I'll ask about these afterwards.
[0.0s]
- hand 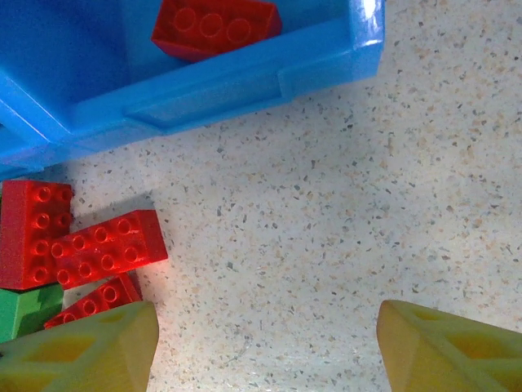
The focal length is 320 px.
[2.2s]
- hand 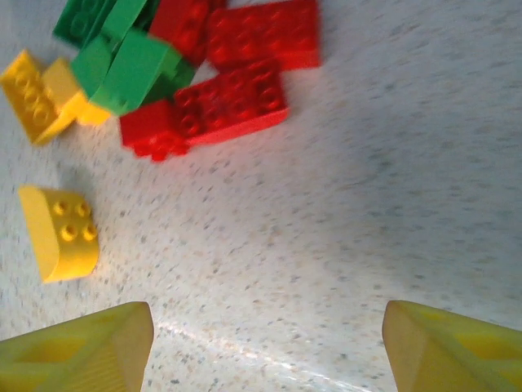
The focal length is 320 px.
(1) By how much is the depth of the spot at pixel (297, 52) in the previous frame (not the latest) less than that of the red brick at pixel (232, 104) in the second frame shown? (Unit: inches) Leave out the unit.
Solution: 1.9
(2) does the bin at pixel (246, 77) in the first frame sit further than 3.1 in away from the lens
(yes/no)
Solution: yes
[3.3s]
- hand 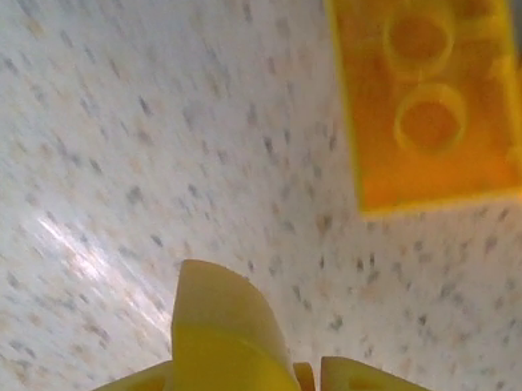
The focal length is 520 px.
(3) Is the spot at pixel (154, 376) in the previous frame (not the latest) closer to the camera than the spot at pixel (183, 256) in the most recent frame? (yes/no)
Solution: no
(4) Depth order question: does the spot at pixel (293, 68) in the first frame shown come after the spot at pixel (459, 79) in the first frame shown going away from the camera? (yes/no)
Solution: no
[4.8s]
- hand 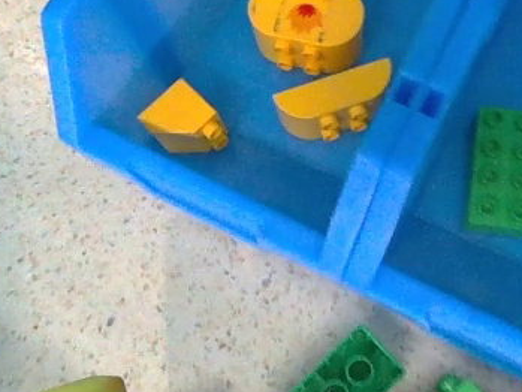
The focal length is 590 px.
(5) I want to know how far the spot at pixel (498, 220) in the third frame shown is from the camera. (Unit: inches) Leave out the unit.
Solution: 4.7
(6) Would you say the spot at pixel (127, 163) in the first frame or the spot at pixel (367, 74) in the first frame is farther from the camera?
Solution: spot at pixel (127, 163) in the first frame
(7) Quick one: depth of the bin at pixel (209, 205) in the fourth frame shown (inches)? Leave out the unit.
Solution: 10.9
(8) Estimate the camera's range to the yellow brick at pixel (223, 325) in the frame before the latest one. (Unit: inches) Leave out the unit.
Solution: 2.8
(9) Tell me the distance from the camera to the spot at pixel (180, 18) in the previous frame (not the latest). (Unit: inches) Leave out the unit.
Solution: 4.8
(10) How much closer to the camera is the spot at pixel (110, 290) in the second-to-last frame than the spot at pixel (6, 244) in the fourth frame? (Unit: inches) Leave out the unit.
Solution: 8.2
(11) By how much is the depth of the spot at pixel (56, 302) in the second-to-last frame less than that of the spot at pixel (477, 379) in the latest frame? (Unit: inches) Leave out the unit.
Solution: 5.8
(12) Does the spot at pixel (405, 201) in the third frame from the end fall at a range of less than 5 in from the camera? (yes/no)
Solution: no
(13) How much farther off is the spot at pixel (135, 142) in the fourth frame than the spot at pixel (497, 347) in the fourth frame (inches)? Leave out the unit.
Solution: 1.9
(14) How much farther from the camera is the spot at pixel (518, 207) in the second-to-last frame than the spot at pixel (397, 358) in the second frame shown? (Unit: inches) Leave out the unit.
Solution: 1.3
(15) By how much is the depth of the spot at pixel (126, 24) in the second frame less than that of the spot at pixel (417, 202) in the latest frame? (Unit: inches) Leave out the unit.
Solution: 4.8
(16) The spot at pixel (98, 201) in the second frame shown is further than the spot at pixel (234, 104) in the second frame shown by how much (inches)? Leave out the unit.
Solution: 1.9
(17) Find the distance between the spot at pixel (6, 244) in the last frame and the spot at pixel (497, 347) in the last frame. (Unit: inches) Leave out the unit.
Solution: 10.4
